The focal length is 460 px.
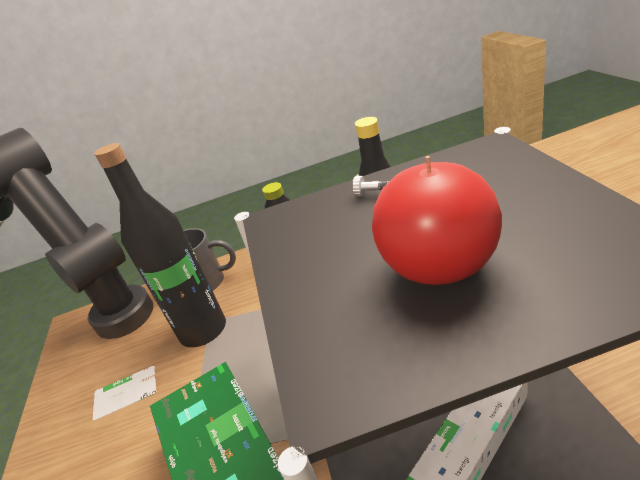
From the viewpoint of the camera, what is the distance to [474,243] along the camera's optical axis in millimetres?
265

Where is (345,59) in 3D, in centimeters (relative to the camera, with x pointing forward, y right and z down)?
(287.3, 15.9, -112.8)

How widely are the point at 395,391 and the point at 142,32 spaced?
108.07 inches

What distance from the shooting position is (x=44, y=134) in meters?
2.61

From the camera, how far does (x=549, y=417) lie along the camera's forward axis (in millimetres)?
459

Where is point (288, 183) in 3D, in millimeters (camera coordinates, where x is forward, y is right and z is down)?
(3016, -207, -371)

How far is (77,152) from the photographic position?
8.881ft

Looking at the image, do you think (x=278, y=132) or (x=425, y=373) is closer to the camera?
(x=425, y=373)

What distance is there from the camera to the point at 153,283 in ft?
1.99

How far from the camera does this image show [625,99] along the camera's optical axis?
288.3 centimetres

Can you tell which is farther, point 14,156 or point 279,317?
point 14,156

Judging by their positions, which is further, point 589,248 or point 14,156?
point 14,156

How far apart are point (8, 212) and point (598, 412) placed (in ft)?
3.49

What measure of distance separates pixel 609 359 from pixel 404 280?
336mm

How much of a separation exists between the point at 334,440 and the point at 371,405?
0.03 meters

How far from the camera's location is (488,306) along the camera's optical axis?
28.2 cm

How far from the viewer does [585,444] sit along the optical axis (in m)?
0.43

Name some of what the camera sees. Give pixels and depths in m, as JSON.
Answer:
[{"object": "bolt", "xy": [364, 187], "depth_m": 0.417}, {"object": "bottle", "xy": [163, 255], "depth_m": 0.584}]
